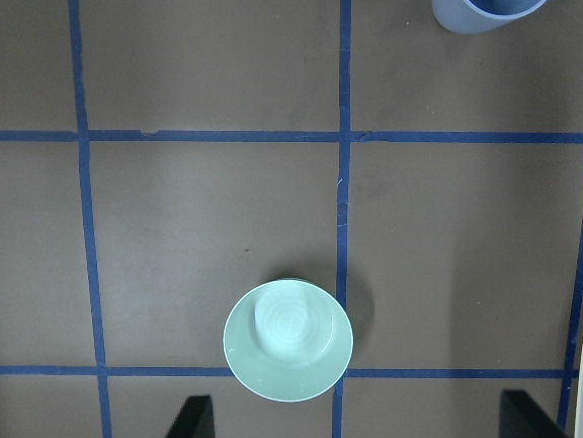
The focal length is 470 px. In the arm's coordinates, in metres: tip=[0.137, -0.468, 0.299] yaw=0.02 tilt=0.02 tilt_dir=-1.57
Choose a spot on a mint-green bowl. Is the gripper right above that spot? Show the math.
Mint-green bowl: at (288, 332)
Spot straight below the gripper: (332, 252)
Gap right in the picture ≈ -0.045 m
Gap up in the picture ≈ -0.081 m
Picture right, in the arm's axes = (cos(yaw), sin(yaw)) = (cos(0.02), sin(0.02)) = (1.000, 0.020)
Picture up, in the arm's axes = (-sin(yaw), cos(yaw)) = (-0.020, 1.000)
Move = gap right × picture right + gap up × picture up = -0.045 × (1.000, 0.020) + (-0.081) × (-0.020, 1.000) = (-0.043, -0.082) m
Target = tip + move = (0.137, -0.468) + (-0.043, -0.082) = (0.094, -0.550) m
Length of the move = √((-0.043)² + (-0.082)²) = 0.093 m
Lined up (within 0.02 m)? 0.093 ≥ 0.02, so no
